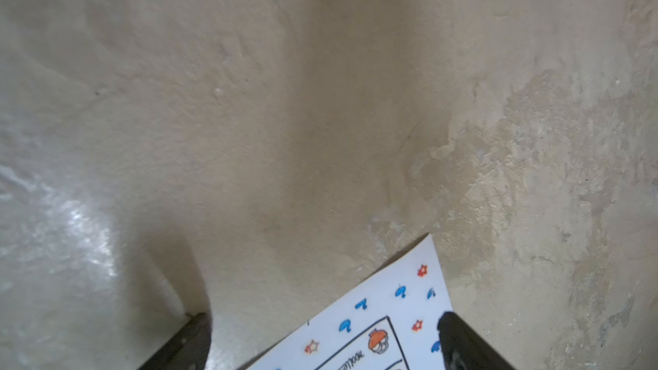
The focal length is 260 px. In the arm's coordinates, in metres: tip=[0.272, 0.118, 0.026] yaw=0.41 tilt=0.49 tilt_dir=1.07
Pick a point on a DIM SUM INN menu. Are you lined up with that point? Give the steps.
DIM SUM INN menu: pixel (360, 363)
Going straight down, the gripper lands at: (312, 299)
Offset right in the image ~ 0.024 m
Offset up in the image ~ -0.039 m
Image right, in the arm's axes = (cos(yaw), sin(yaw)) = (cos(0.41), sin(0.41)) = (0.917, 0.399)
Image up, in the arm's axes = (-sin(yaw), cos(yaw)) = (-0.399, 0.917)
Move = offset right * image right + offset up * image up = 0.024 * (0.917, 0.399) + (-0.039) * (-0.399, 0.917) = (0.038, -0.026) m
Goal = tip + move = (0.272, 0.118) + (0.038, -0.026) = (0.310, 0.092) m
Length of the move = sqrt(0.038**2 + (-0.026)**2) = 0.046 m
Lined up (within 0.02 m)? 0.046 >= 0.02, so no
